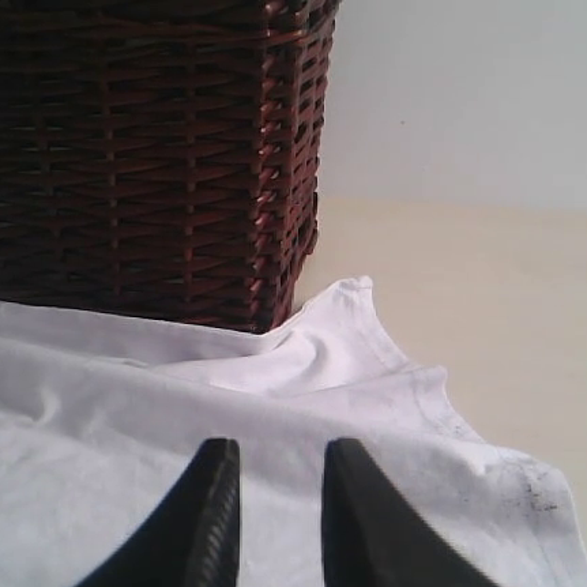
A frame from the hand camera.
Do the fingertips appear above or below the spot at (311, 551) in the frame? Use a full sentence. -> The fingertips appear above the spot at (311, 551) in the frame.
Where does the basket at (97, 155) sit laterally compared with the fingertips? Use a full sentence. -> The left/right displacement of the basket at (97, 155) relative to the tool tip is 9 cm left.
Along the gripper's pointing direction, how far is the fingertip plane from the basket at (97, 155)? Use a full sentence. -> The forward offset of the basket at (97, 155) from the gripper's fingertips along the gripper's axis is 26 cm.
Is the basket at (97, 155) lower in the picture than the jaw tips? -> No.
